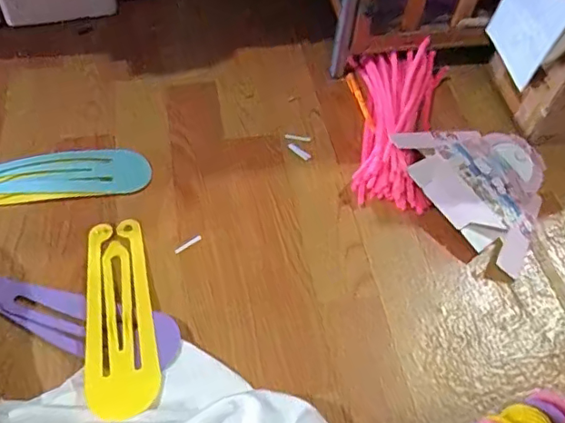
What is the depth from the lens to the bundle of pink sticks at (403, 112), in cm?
81.4
